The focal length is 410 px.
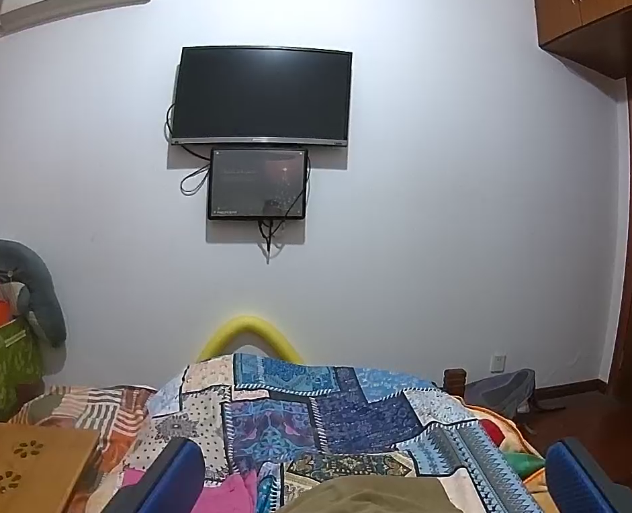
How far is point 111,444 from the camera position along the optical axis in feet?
2.860

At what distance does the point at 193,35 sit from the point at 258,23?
11.52 inches

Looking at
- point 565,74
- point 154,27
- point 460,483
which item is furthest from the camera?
point 565,74

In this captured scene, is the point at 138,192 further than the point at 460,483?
Yes

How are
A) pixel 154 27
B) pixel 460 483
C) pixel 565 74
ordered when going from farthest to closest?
pixel 565 74 > pixel 154 27 > pixel 460 483

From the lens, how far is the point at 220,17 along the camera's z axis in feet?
5.304

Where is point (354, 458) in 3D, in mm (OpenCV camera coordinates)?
(58, 331, 619)

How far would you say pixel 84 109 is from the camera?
1557 mm

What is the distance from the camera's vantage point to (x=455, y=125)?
181.8 cm

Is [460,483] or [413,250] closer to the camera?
[460,483]

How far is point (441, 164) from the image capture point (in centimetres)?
182.2

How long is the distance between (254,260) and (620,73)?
236.5 cm

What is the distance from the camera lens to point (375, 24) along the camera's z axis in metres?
1.719

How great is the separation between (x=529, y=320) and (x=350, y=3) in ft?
6.091

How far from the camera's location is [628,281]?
6.314ft

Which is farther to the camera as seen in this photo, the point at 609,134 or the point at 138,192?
the point at 609,134

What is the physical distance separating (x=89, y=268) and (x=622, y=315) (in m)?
2.837

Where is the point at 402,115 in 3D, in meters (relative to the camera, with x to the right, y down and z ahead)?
(0.371, -0.648, 1.777)

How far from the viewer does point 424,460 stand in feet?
2.090

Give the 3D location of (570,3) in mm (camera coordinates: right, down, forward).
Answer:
(1199, -1373, 1527)

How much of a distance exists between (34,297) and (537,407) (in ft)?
8.027

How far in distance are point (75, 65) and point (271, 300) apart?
146.3 cm

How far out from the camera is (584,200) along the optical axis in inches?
77.79
